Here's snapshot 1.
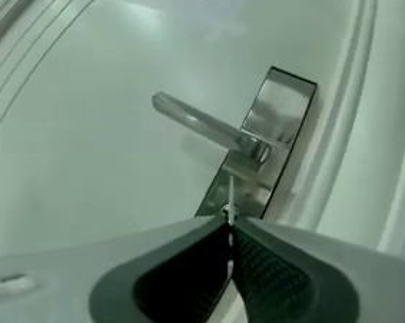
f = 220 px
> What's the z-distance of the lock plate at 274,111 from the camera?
Maybe 25.5cm.
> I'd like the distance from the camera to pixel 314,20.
It's about 26.8cm away.
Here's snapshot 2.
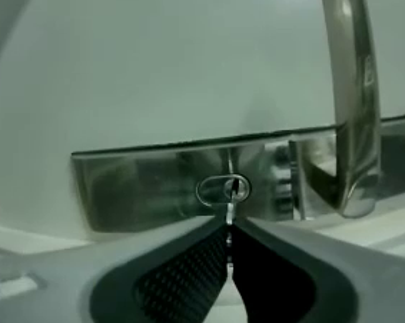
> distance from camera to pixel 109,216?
About 18.9cm.
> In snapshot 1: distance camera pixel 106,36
It's roughly 34.6cm from the lens.
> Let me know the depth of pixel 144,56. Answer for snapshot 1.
Around 31.8cm.
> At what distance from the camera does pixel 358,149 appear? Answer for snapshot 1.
Approximately 19.9cm.
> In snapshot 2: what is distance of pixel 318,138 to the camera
14.4cm from the camera.
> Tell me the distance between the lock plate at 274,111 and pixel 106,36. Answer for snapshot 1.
Roughly 33.3cm.
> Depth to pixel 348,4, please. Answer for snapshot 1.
I'd say 25.9cm.
